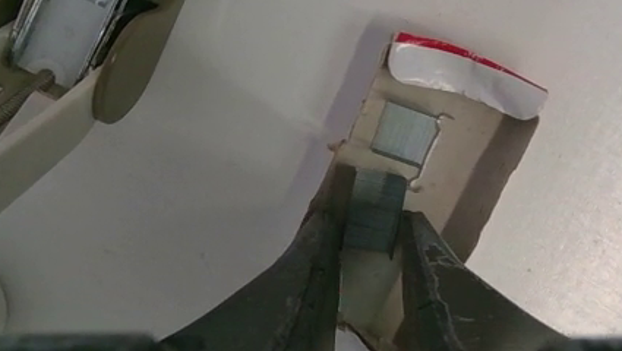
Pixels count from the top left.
Along the camera's viewing axis, point (53, 199) is 15.6 cm out.
From the look of it, point (133, 246) is 15.6 cm from the camera.
The estimated depth of point (24, 97) from the camera is 12.4 cm.
From the lens, point (507, 133) is about 14.4 cm away.
Along the camera's viewing axis, point (480, 193) is 14.7 cm out.
Point (431, 214) appears at a camera distance of 15.0 cm.
Point (248, 97) has a depth from the camera of 15.1 cm.
